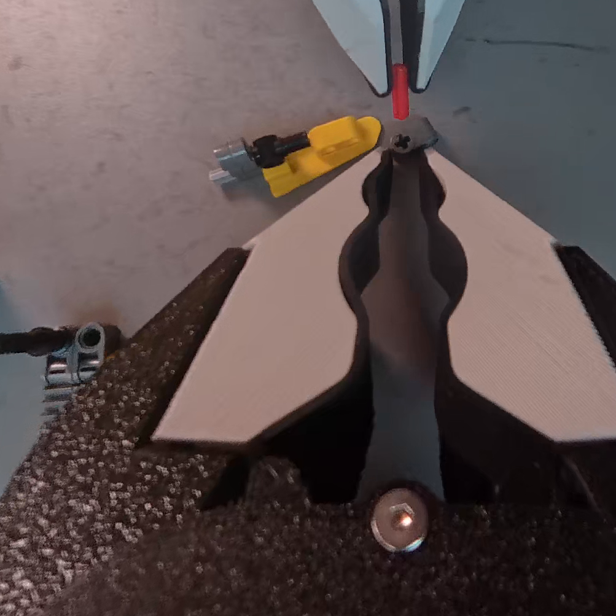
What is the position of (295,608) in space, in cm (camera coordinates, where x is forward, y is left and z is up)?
(5.4, 0.0, -2.6)

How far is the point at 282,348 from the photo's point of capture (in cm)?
8.1

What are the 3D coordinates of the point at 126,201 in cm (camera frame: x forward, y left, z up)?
(16.2, 5.3, 3.5)

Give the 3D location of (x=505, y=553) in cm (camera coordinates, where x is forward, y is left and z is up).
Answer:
(5.2, -2.0, -2.4)

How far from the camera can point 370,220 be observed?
0.336 feet

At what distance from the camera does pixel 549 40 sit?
0.456 feet

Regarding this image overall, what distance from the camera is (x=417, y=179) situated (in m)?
0.147

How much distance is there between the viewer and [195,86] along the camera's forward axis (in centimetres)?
16.0

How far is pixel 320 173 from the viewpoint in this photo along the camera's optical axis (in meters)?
0.150

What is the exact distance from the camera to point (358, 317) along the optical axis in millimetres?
84

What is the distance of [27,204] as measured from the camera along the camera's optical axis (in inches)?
6.57

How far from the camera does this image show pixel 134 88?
16.3 cm
